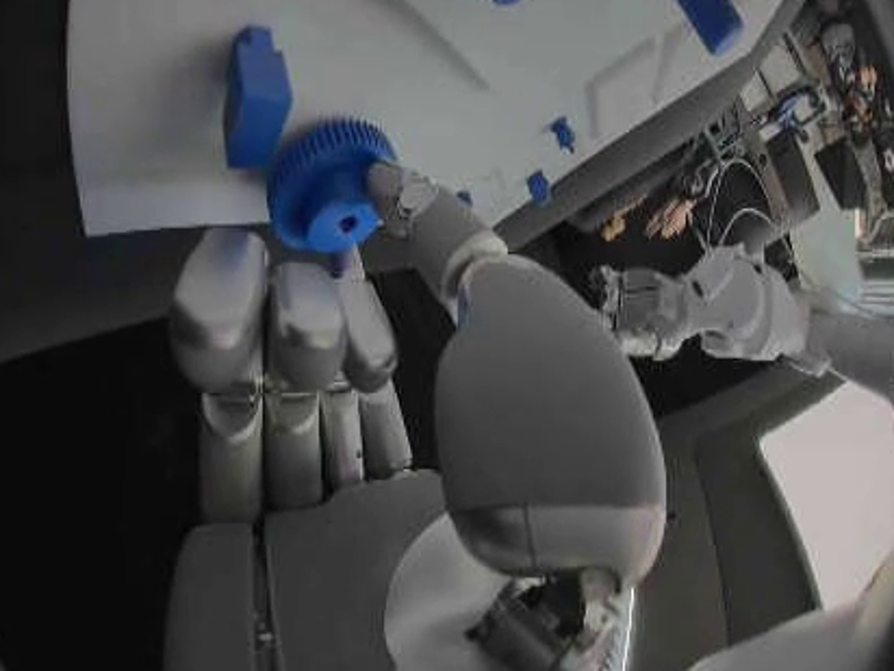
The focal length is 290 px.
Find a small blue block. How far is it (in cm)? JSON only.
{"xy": [257, 96], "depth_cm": 5.2}
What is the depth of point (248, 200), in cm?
11.9
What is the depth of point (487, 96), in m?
0.129
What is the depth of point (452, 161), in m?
0.176
